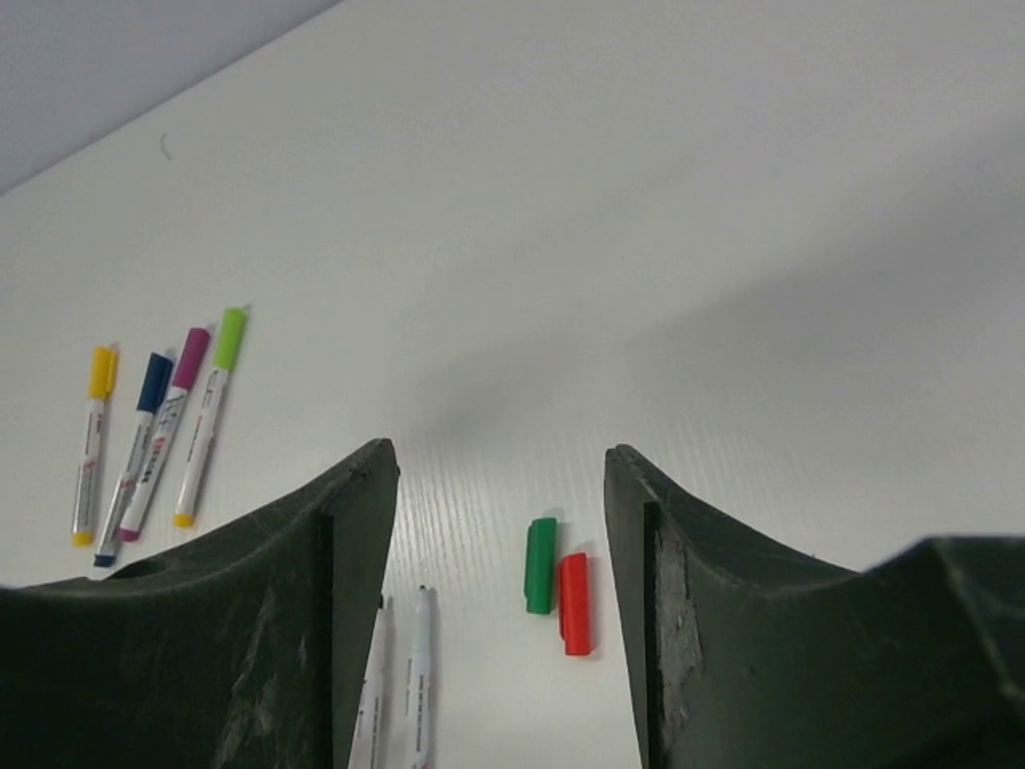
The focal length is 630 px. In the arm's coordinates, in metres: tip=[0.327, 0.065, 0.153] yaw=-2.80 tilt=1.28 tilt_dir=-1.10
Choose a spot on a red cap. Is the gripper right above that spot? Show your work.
Red cap: pixel (575, 603)
Spot straight below the gripper: (648, 531)
Error right in the image ≈ -0.032 m
Error up in the image ≈ -0.029 m
Image right, in the arm's axes = (cos(yaw), sin(yaw)) = (cos(-2.80), sin(-2.80)) = (-0.942, -0.335)
Image up, in the arm's axes = (-sin(yaw), cos(yaw)) = (0.335, -0.942)
Move = error right * image right + error up * image up = -0.032 * (-0.942, -0.335) + (-0.029) * (0.335, -0.942) = (0.020, 0.038) m
Goal = tip + move = (0.327, 0.065) + (0.020, 0.038) = (0.347, 0.103) m
Length of the move = sqrt(0.020^2 + 0.038^2) = 0.043 m
Lined up (within 0.02 m)? 0.043 >= 0.02, so no
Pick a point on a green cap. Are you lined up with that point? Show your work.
Green cap: pixel (540, 564)
Spot straight below the gripper: (648, 531)
Error right in the image ≈ -0.047 m
Error up in the image ≈ -0.013 m
Image right, in the arm's axes = (cos(yaw), sin(yaw)) = (cos(-2.80), sin(-2.80)) = (-0.942, -0.335)
Image up, in the arm's axes = (-sin(yaw), cos(yaw)) = (0.335, -0.942)
Move = error right * image right + error up * image up = -0.047 * (-0.942, -0.335) + (-0.013) * (0.335, -0.942) = (0.040, 0.028) m
Goal = tip + move = (0.327, 0.065) + (0.040, 0.028) = (0.367, 0.093) m
Length of the move = sqrt(0.040^2 + 0.028^2) = 0.049 m
Lined up (within 0.02 m)? 0.049 >= 0.02, so no
